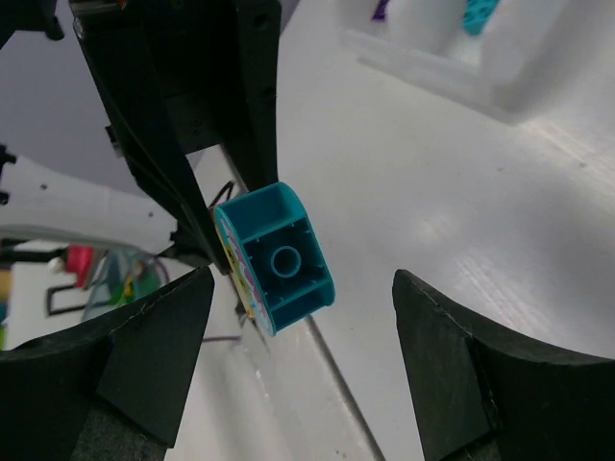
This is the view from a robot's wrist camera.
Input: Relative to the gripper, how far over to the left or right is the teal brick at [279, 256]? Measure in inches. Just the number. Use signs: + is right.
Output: -0.4
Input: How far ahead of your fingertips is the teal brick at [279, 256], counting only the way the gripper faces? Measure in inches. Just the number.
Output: 0.4
